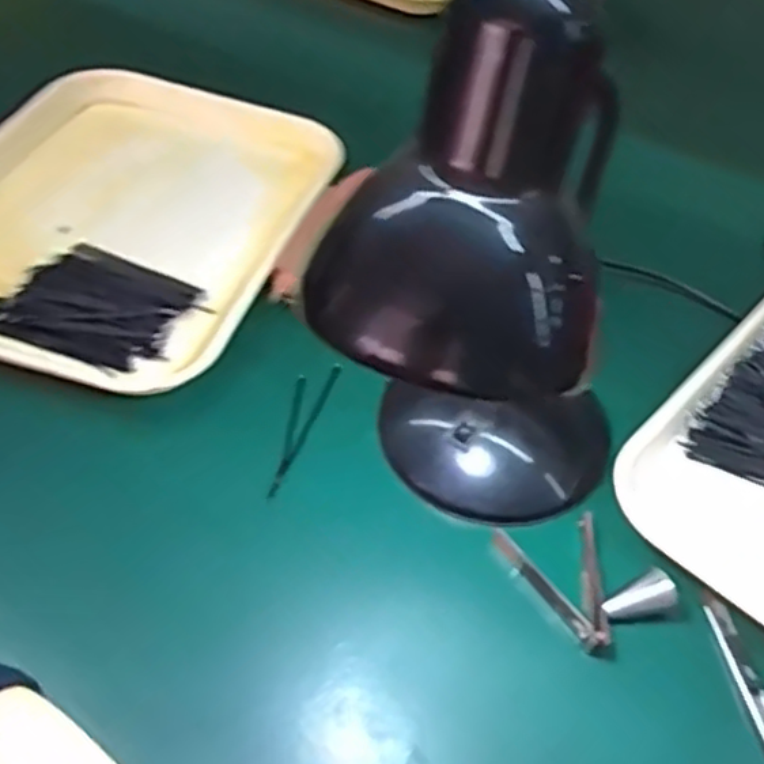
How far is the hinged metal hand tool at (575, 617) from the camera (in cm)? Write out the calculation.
Edge pixels: (580, 517), (606, 651)
Physical size parallel to the image plane ≈ 7.1 cm
Size in the image = √((606 - 580)² + (651 - 517)²) = 136 px
Focal length ≈ 870 px
Depth = focal length × physical size / size in the image = 870 × 7.1 / 136 = 45.4 cm
